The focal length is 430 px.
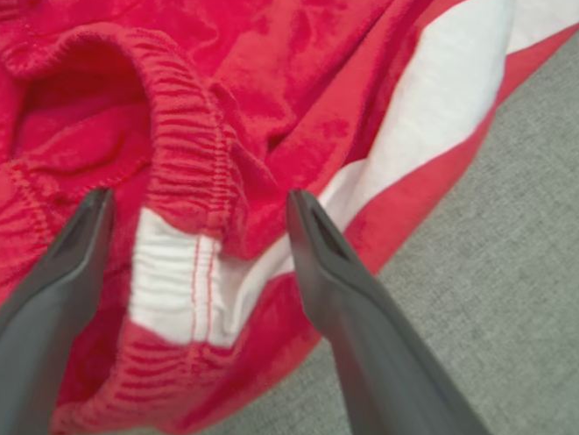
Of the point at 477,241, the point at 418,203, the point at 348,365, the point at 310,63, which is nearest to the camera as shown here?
the point at 348,365

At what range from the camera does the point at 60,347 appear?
6.8 cm

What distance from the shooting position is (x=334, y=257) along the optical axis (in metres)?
0.088

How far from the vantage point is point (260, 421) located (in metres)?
0.114

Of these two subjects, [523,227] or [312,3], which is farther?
[523,227]

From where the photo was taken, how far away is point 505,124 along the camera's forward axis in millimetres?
182

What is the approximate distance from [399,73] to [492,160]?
0.059 metres

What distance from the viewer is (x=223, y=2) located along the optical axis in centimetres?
14.0

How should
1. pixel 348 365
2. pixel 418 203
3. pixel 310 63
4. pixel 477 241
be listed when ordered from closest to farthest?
pixel 348 365, pixel 418 203, pixel 310 63, pixel 477 241

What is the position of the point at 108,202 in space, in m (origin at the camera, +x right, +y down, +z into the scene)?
(-0.040, -0.003, 0.090)

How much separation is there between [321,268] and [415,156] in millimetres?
48

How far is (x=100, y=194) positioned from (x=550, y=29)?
18.2 cm

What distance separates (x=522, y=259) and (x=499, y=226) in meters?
0.012

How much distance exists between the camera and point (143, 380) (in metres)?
0.080

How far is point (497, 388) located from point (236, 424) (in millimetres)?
77

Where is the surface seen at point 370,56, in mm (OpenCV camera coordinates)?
(25, -51, 139)

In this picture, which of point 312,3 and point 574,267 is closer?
point 312,3

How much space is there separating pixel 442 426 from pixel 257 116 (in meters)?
0.086

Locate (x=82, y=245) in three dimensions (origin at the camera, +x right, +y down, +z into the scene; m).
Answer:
(-0.040, 0.006, 0.078)

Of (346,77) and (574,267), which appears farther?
(574,267)

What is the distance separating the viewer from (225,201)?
0.291ft

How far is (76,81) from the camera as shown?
116 millimetres

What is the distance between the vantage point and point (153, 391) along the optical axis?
0.082 meters
